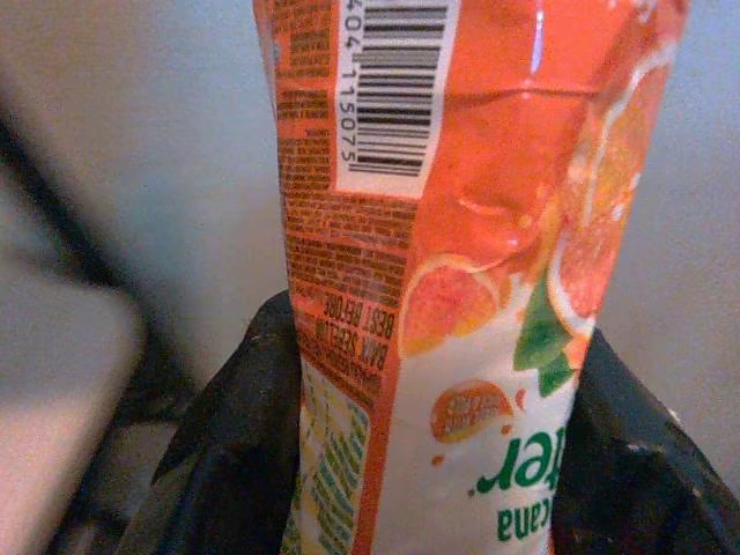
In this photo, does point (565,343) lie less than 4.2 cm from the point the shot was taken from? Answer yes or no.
No

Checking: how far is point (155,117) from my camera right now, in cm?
29.0 cm

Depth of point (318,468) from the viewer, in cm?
6.6 cm

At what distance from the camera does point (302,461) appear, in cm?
6.8 cm

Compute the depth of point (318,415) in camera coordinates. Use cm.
6.6 cm

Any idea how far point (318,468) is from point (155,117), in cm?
28.7 cm

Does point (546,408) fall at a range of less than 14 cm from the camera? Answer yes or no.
Yes

